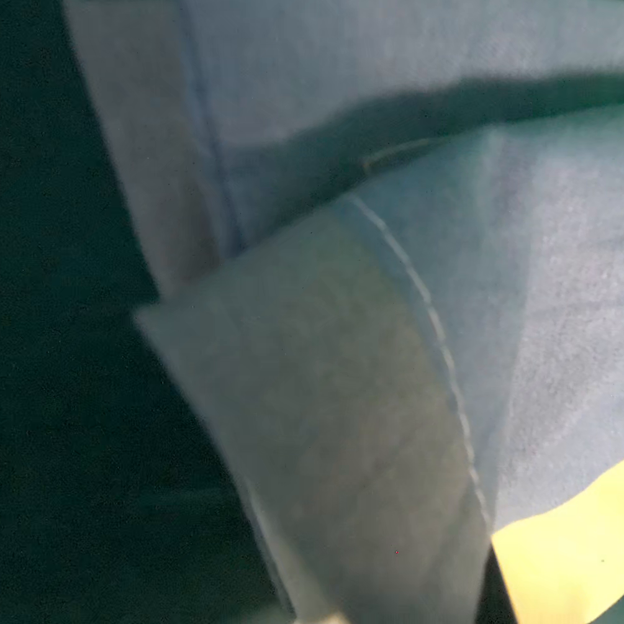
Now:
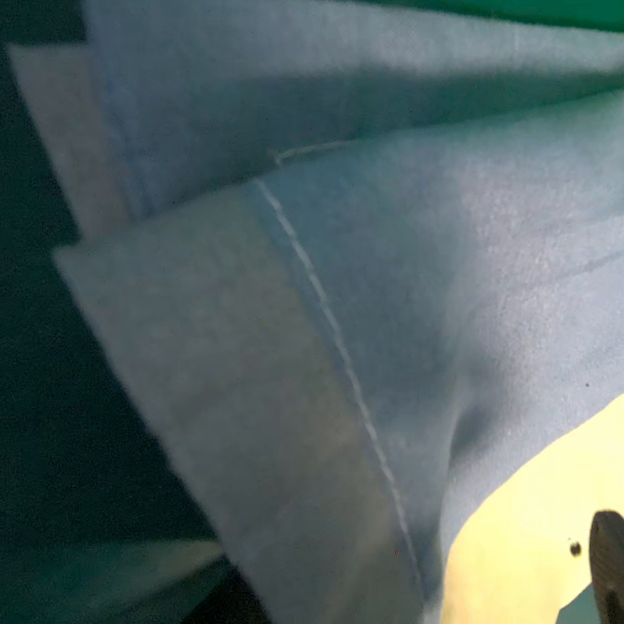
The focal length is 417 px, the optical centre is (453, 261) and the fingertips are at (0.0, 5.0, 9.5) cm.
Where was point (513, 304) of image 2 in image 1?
[575, 324]
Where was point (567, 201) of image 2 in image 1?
out of view
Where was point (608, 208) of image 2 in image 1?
out of view
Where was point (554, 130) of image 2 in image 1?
out of view
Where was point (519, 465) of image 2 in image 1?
[561, 501]
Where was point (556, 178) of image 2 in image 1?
out of view
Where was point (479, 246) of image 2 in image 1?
[542, 255]
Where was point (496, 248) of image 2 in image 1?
[559, 258]
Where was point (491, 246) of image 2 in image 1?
[554, 256]
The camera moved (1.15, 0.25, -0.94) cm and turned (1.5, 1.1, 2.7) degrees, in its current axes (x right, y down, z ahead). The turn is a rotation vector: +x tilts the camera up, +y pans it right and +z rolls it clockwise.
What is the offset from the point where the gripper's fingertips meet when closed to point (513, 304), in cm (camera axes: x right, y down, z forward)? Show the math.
Same point in image 1: (575, 324)
Lens distortion: small
With the camera's turn undone = (575, 324) rotated by (-1.5, -1.1, -2.7) degrees = (570, 329)
Parallax in x = 570 − 513 = 57 px
Pixels from centre = 570 − 453 = 117 px
Depth = (focal length × move right − pixels from centre × move ahead) / parallax = (417 × 1.15 − 117 × (-0.94)) / 57 = (479.55 − (-109.98)) / 57 = 589.53 / 57 = 10.3 cm
Right of the camera = (x − centre x) × depth / focal length = (513 − 453) × 10.3 / 417 = 1.5 cm
Down from the camera = (y − centre y) × depth / focal length = (304 − 261) × 10.3 / 417 = 1.1 cm
Offset = (right, down, depth) − fingertips = (1.5, 1.1, 10.3) − (0.0, 5.0, 9.5) = (1.5, -3.9, 0.8) cm
Would closing now pinch that exact spot? no
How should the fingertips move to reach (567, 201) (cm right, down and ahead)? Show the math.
Same point in image 1: out of view, so can't triangulate
Depth by eye ≈ 9.6 cm
Right of the camera = (x − centre x) × depth / focal length = (567 − 453) × 9.6 / 417 = 2.6 cm
Down from the camera = (y − centre y) × depth / focal length = (201 − 261) × 9.6 / 417 = -1.4 cm
Offset = (right, down, depth) − fingertips = (2.6, -1.4, 9.6) − (0.0, 5.0, 9.5) = (2.6, -6.4, 0.1) cm
Would closing now pinch that exact spot? no
